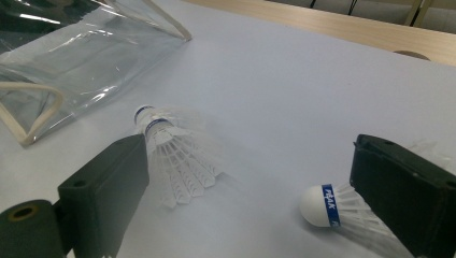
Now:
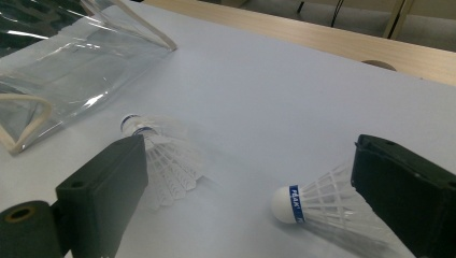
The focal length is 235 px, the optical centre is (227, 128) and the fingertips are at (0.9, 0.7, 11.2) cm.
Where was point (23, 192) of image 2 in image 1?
[33, 186]
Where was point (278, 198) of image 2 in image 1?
[309, 199]
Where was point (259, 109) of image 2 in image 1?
[280, 101]
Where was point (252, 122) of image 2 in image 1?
[273, 115]
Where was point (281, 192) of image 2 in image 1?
[312, 192]
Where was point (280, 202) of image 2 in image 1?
[311, 203]
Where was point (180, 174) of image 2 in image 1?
[197, 170]
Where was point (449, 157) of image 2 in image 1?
out of view
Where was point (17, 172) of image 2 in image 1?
[28, 164]
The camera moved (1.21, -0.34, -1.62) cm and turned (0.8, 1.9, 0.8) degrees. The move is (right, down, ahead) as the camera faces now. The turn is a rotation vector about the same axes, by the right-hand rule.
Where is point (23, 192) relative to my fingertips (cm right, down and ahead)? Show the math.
In image 1: (33, 186)
Lens distortion: small
With the camera's turn undone = (33, 186) rotated by (-0.8, -1.9, -0.8) degrees = (20, 194)
Disparity in x = 20 - 23 = -3 px, too small to triangulate
Depth: about 22.5 cm
Right of the camera: about -19.8 cm
Down from the camera: about 6.3 cm
Offset = (right, down, depth) - fingertips = (-19.8, 6.3, 22.5) - (0.9, 0.7, 11.2) = (-20.7, 5.6, 11.3) cm
If I closed now, would that point be between the fingertips? no
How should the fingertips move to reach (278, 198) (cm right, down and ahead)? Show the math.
In image 1: (309, 199)
Lens distortion: small
With the camera's turn undone = (309, 199) rotated by (-0.8, -1.9, -0.8) degrees = (302, 201)
Disparity in x = 302 - 278 = 24 px
Pixels from centre = 302 - 227 = 75 px
Depth = (focal length * move right - pixels from centre * move ahead) / disparity = (235 * 1.21 - 75 * (-1.62)) / 24 = (284.35 - (-121.5)) / 24 = 405.85 / 24 = 16.9 cm
Right of the camera = (x - centre x) * depth / focal length = (278 - 227) * 16.9 / 235 = 3.7 cm
Down from the camera = (y - centre y) * depth / focal length = (198 - 128) * 16.9 / 235 = 5.0 cm
Offset = (right, down, depth) - fingertips = (3.7, 5.0, 16.9) - (0.9, 0.7, 11.2) = (2.8, 4.3, 5.7) cm
If I closed now, would that point be between the fingertips? no
